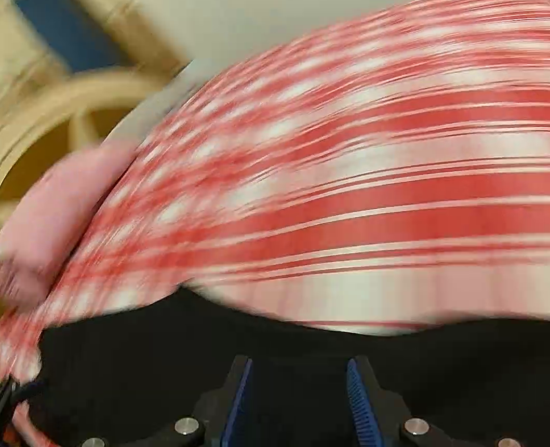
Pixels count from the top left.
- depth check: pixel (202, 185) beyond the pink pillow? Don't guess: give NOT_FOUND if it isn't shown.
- no
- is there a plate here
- no
